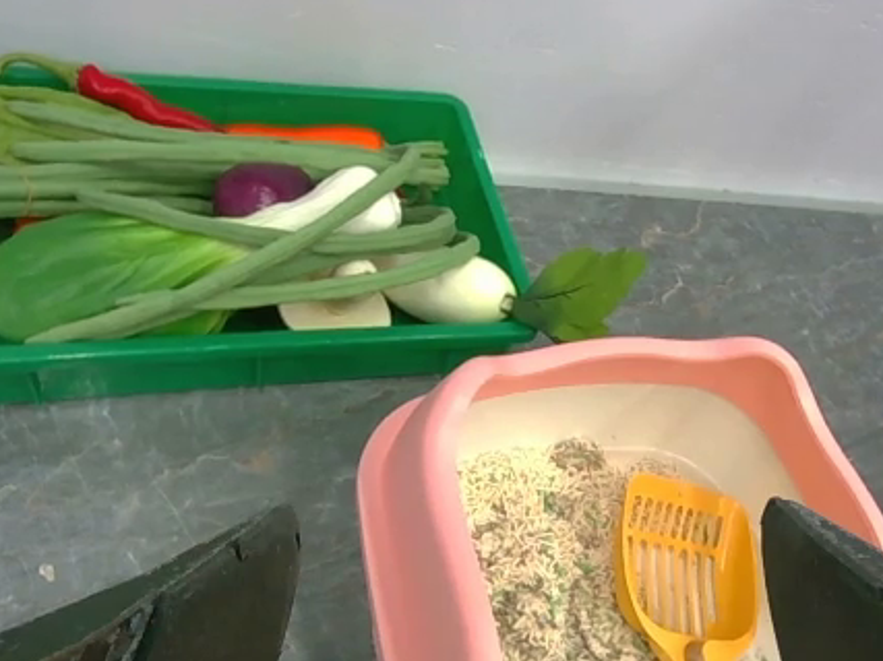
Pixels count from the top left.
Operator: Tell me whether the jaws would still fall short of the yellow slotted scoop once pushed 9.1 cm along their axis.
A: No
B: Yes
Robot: B
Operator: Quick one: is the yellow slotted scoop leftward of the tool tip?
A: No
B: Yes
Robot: A
